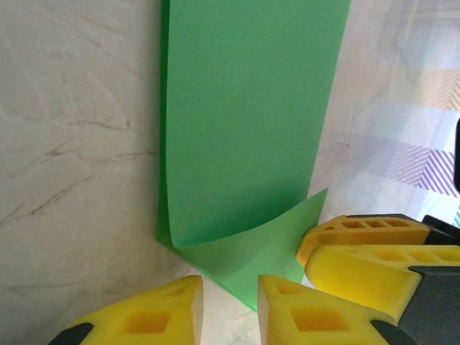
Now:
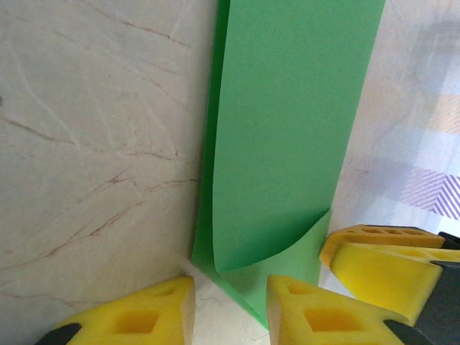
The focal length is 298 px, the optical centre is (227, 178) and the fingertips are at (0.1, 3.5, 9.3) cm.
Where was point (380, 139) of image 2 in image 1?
[361, 112]
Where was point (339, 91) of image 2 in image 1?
[312, 58]
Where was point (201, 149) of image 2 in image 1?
[157, 119]
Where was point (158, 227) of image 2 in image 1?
[114, 204]
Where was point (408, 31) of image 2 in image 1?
out of view
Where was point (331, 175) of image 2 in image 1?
[308, 149]
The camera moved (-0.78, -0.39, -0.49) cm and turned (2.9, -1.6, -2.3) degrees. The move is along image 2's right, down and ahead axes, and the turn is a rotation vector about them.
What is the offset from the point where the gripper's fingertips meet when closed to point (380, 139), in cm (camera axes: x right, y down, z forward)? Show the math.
Same point in image 1: (361, 112)
Lens distortion: small
Corrected for the turn = (361, 112) rotated by (-2.9, 1.6, 2.3) degrees = (372, 132)
Shift in x = 372 - 380 = -8 px, too small to triangulate
Depth by eye ~ 19.5 cm
Right of the camera ~ 10.2 cm
Down from the camera ~ -2.6 cm
Offset = (right, down, depth) - fingertips = (10.2, -2.6, 19.5) - (0.1, 3.5, 9.3) = (10.1, -6.1, 10.2) cm
Between the fingers? no
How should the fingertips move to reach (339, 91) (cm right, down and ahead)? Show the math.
Same point in image 1: (312, 58)
Lens distortion: small
Corrected for the turn = (312, 58) rotated by (-2.9, 1.6, 2.3) degrees = (324, 78)
Shift in x = 324 - 339 = -15 px
Pixels from centre = 324 - 227 = 97 px
Depth = (focal length * move right - pixels from centre * move ahead) / shift = (298 * (-0.78) - 97 * (-0.49)) / (-15) = (-232.44 - (-47.53)) / (-15) = -184.91 / (-15) = 12.3 cm
Right of the camera = (x - centre x) * depth / focal length = (339 - 227) * 12.3 / 298 = 4.6 cm
Down from the camera = (y - centre y) * depth / focal length = (91 - 178) * 12.3 / 298 = -3.6 cm
Offset = (right, down, depth) - fingertips = (4.6, -3.6, 12.3) - (0.1, 3.5, 9.3) = (4.5, -7.1, 3.0) cm
Between the fingers? no
